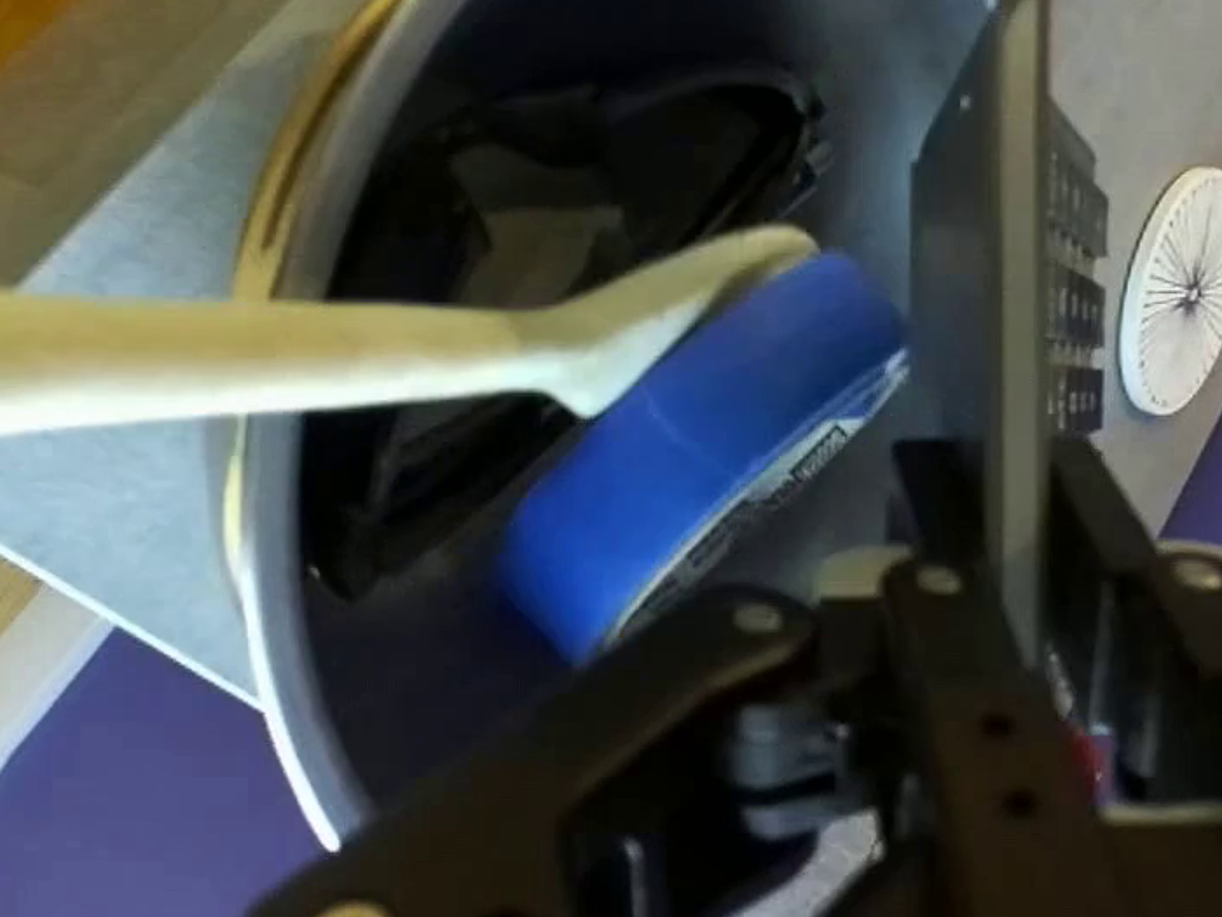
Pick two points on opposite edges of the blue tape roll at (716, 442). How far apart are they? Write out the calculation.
Real size ≈ 8.5 cm
Opposite edges: (516, 610), (877, 294)
Size in pixels = √((877 − 516)² + (610 − 294)²) = 480 px
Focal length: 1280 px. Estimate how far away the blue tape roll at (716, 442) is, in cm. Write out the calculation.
Distance = focal length × real size / size in pixels = 1280 × 8.5 / 480 = 22.7 cm
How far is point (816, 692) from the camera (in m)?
0.119
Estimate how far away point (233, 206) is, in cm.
21.5
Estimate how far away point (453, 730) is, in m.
0.222
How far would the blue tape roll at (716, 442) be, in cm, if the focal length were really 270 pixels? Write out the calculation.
Distance = focal length × real size / size in pixels = 270 × 8.5 / 480 = 4.8 cm
